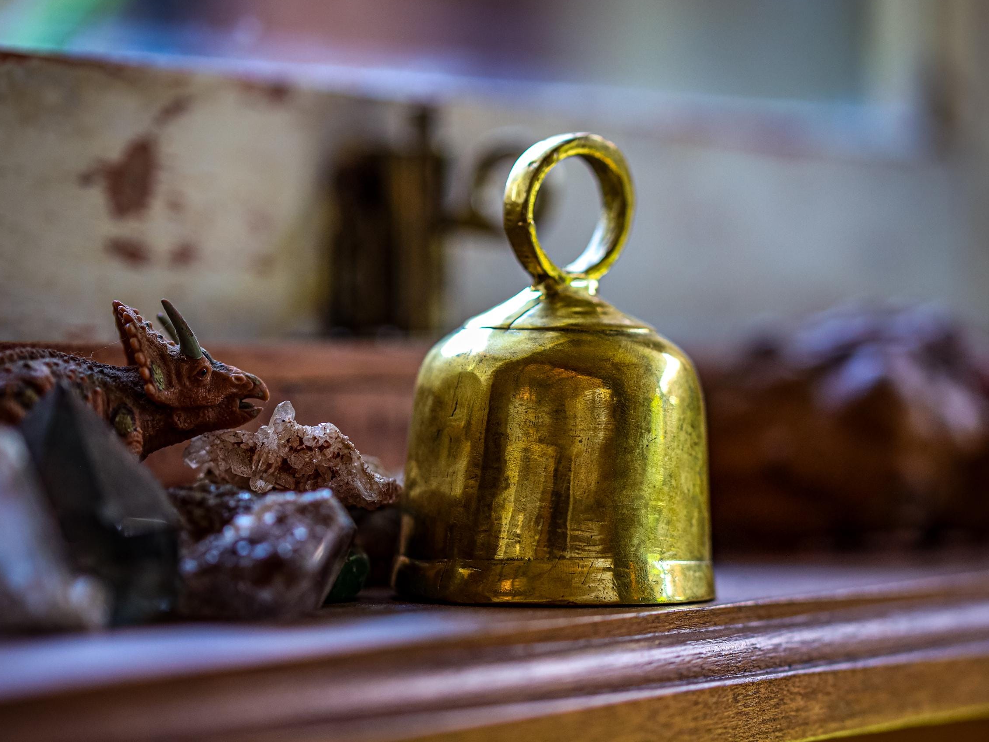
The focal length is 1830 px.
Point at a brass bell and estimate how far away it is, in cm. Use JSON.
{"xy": [559, 436], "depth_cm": 37.1}
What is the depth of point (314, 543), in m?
0.342
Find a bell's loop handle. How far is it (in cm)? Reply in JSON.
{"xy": [609, 201], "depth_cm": 40.4}
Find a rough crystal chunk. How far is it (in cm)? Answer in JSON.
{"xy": [293, 462], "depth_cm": 37.6}
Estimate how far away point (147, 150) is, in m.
0.510
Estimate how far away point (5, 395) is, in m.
0.337
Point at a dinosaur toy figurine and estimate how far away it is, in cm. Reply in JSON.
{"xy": [115, 393], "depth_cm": 35.9}
